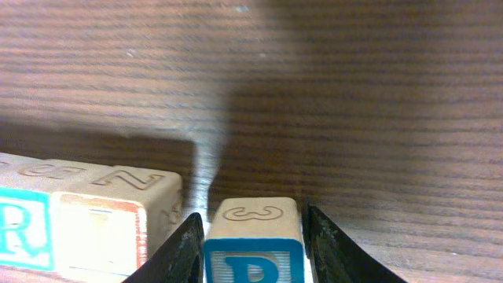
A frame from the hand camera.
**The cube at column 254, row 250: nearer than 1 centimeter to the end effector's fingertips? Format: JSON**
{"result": false}

